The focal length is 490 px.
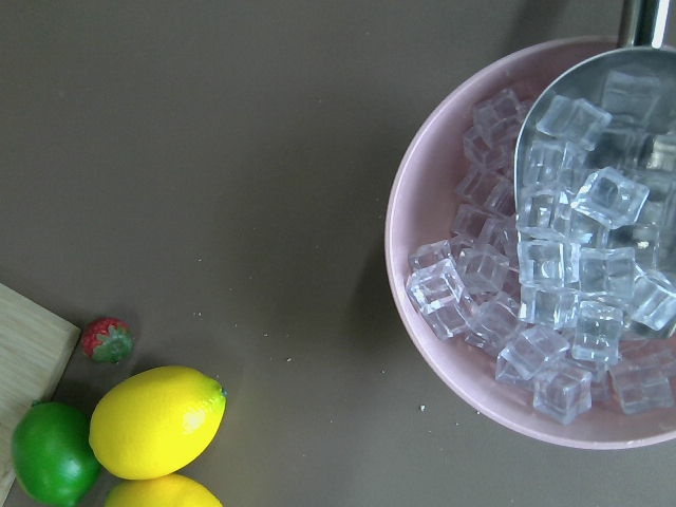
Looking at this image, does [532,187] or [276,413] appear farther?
[276,413]

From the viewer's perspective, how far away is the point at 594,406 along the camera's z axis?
0.261 meters

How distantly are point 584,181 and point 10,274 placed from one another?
0.407 meters

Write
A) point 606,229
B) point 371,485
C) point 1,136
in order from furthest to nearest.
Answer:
point 1,136, point 371,485, point 606,229

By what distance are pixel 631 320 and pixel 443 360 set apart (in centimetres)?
9.6

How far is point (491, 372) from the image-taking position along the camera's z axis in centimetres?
28.8

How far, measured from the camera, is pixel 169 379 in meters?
0.317

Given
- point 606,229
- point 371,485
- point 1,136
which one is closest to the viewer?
point 606,229

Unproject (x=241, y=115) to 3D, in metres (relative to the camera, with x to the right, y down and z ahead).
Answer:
(-0.073, -0.101, 0.362)

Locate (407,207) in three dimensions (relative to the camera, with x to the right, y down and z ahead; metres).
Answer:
(0.038, -0.025, 0.271)

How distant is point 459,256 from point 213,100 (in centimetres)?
21.4

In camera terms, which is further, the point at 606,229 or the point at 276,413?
the point at 276,413

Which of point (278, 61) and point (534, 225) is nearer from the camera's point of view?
point (534, 225)

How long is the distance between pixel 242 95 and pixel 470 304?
22.3 centimetres

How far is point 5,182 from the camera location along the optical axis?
38.4 centimetres

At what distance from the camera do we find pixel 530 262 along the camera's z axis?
0.822 ft

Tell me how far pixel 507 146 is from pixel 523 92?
0.030 meters

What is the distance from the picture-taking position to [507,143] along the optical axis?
0.274 m

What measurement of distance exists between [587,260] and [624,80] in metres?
0.089

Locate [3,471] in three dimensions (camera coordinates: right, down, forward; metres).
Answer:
(-0.249, 0.163, 0.360)

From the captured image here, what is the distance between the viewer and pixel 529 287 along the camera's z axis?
250 mm

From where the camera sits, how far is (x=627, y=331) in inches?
10.00

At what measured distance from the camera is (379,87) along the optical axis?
350mm
